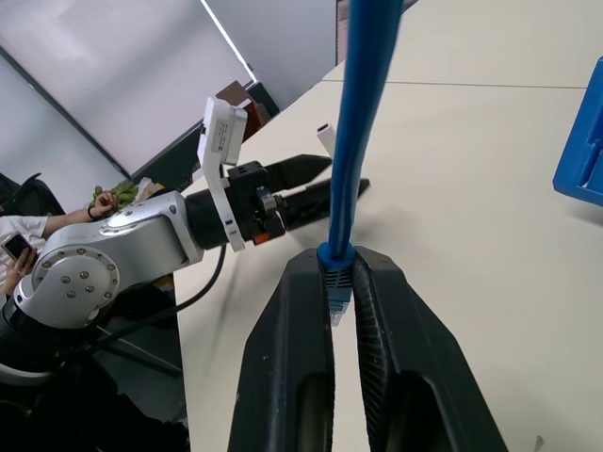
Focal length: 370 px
1. Would you say the surface at 242,214 lies more than 20 inches from where the camera is?
no
2. What's the camera depth reading for the surface at 566,82? I need it in inches. Round it. Spell it out.
eleven inches
3. the depth at the surface at 256,185? I need it in inches. Round it. Spell it out.
eleven inches
